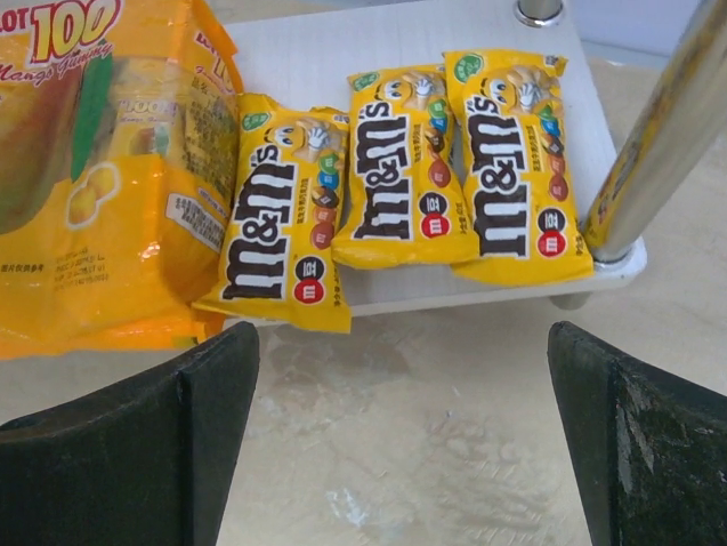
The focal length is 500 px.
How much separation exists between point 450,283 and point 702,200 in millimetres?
197

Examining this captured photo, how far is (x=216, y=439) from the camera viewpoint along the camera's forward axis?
0.12 metres

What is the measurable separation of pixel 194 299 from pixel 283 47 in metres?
0.18

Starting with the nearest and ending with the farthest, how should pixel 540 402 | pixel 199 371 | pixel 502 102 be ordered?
pixel 199 371 → pixel 502 102 → pixel 540 402

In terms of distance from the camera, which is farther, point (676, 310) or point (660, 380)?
point (676, 310)

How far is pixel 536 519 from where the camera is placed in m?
0.24

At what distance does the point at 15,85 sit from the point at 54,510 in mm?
239

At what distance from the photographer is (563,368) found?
131 mm

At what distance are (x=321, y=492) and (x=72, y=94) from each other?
224 mm

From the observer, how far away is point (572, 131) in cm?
25.3

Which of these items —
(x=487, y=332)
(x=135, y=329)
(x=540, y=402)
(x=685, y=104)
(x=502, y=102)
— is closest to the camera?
(x=685, y=104)

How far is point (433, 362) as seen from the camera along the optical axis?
0.927 feet

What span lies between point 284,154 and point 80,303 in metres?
0.11

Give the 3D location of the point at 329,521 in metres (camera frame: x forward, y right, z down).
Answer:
(0.257, -0.017, 0.129)

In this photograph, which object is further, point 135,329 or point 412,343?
point 412,343

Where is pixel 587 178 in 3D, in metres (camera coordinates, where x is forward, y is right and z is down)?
(0.240, 0.112, -0.047)

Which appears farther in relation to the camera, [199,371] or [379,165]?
[379,165]

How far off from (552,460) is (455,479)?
0.172ft

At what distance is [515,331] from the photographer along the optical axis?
0.28m

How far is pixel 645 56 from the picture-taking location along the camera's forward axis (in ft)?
1.15

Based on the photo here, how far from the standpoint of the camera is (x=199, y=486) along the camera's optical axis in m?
0.11

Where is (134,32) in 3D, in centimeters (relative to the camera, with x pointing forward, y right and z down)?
(22.8, -10.0, -10.6)

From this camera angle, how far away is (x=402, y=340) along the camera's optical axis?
0.952ft
